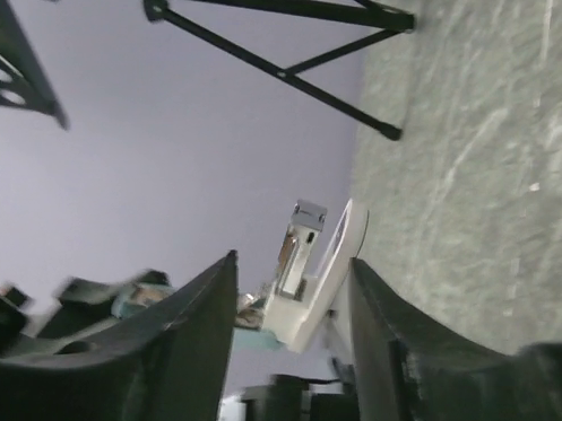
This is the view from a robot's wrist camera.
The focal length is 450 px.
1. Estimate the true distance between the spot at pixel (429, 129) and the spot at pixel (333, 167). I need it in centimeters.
distance from the spot at pixel (429, 129) to the spot at pixel (333, 167) is roughly 36.6cm
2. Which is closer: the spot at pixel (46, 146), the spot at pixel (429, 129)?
Between the spot at pixel (46, 146) and the spot at pixel (429, 129), the lens is nearest to the spot at pixel (429, 129).
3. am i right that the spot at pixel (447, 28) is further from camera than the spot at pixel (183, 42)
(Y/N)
N
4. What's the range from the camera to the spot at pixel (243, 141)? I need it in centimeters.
The spot at pixel (243, 141) appears at a camera distance of 80.0cm.
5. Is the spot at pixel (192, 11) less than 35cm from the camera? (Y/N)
N
